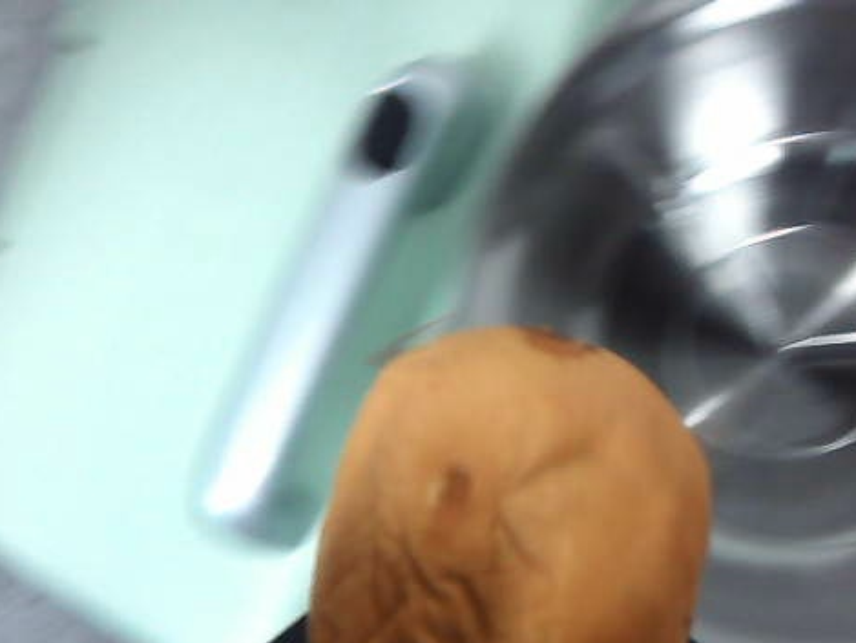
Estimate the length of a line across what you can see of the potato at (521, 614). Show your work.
Actual size ≈ 4.1 cm
Opposite edges: (315, 589), (686, 635)
Size in the image = sqrt((686 - 315)^2 + (635 - 589)^2) = 374 px
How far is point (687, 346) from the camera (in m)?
0.235
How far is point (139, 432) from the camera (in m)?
0.267
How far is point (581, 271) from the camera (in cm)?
22.5
